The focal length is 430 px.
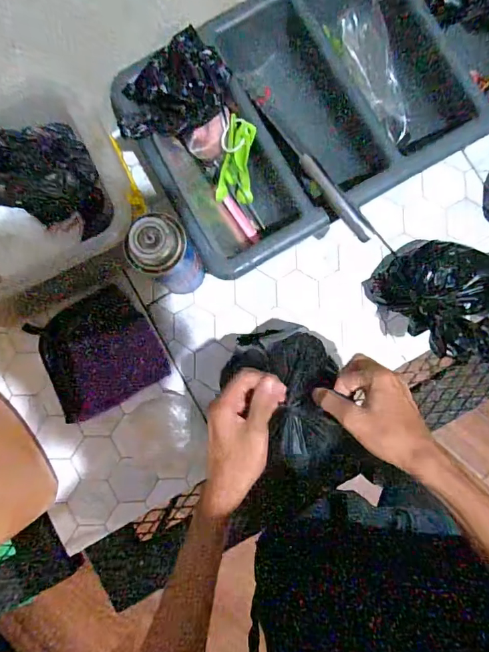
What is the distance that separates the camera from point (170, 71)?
0.50 meters

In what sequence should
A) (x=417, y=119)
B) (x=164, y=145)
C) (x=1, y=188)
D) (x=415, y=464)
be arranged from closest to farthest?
1. (x=415, y=464)
2. (x=1, y=188)
3. (x=164, y=145)
4. (x=417, y=119)

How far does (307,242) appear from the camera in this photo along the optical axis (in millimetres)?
616

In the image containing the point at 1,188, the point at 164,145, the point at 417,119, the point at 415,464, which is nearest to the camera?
the point at 415,464

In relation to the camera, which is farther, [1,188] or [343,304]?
[343,304]

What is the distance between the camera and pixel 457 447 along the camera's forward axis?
4.344ft

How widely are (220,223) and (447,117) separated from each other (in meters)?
0.32

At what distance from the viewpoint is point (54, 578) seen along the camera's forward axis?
0.60 m

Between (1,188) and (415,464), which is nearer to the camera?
(415,464)

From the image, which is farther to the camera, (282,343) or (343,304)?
(343,304)

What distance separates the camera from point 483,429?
1324mm

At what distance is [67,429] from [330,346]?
0.38 meters

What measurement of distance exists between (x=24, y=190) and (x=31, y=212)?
0.03 meters

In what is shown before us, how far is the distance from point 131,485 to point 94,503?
5.4 cm

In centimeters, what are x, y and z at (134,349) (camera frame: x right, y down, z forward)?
(-15.6, 3.3, 61.5)

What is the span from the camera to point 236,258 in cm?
52.0

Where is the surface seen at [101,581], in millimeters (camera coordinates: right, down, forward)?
(-202, 361, 611)

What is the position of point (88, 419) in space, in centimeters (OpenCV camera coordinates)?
(-21.5, 13.0, 59.8)

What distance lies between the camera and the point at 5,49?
0.47m

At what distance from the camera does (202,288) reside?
623 mm

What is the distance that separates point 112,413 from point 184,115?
0.40 m

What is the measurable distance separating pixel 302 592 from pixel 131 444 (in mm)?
287

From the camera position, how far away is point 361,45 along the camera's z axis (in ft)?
1.88
